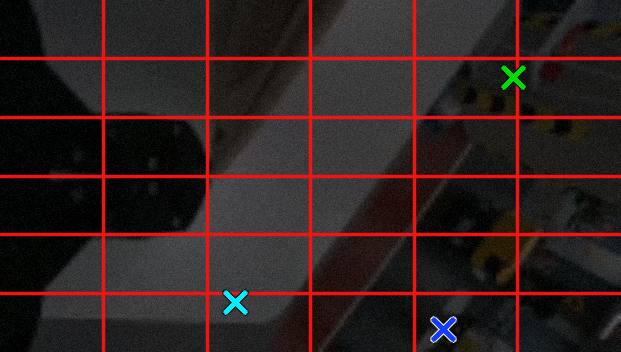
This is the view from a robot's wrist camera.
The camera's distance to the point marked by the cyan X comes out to 0.5 m.
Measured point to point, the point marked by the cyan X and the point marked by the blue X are 7.3 m apart.
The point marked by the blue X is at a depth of 6.5 m.
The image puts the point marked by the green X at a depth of 2.0 m.
